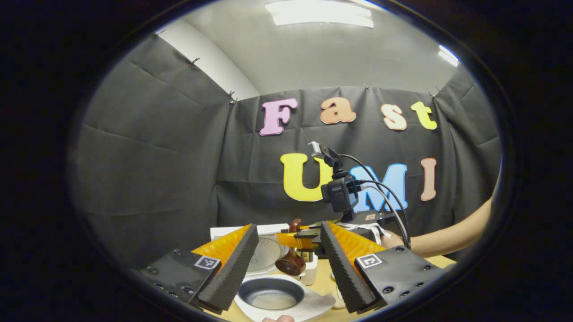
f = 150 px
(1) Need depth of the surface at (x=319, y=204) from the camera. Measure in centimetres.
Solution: Looking through the camera, the surface at (x=319, y=204) is about 55.2 centimetres away.
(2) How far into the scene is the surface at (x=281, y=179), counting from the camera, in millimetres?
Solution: From the viewpoint of this photo, the surface at (x=281, y=179) is 613 millimetres away.
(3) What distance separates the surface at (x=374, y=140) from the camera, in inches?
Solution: From the viewpoint of this photo, the surface at (x=374, y=140) is 21.2 inches away.
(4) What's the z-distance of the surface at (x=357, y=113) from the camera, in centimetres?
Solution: From the lens, the surface at (x=357, y=113) is about 57.7 centimetres away.
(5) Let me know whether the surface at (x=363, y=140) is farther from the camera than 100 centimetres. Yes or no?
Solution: No
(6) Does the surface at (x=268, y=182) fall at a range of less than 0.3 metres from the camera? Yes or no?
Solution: No
